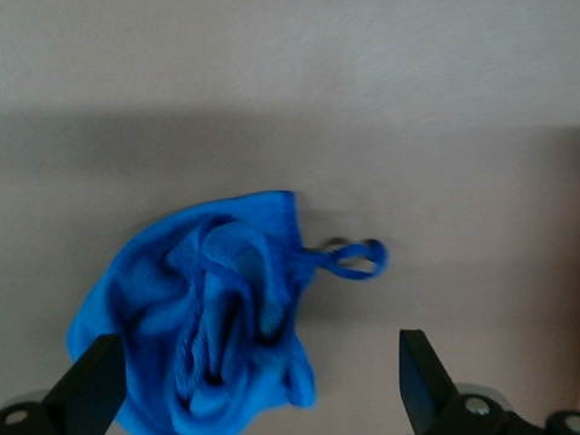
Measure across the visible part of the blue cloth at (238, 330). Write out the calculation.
Actual size ≈ 10.0 cm
Endpoints: (113, 260), (312, 372)
Size in pixels = sqrt((312 - 113)^2 + (372 - 260)^2) = 228 px
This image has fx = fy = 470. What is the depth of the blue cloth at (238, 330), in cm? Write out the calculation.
Distance from the camera = focal length * actual size / size in pixels = 470 * 10.0 / 228 = 20.6 cm
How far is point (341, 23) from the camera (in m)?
0.20
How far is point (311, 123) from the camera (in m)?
0.21
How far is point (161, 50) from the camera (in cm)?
20.4
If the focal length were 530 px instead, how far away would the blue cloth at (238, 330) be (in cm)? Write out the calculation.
Distance from the camera = focal length * actual size / size in pixels = 530 * 10.0 / 228 = 23.2 cm
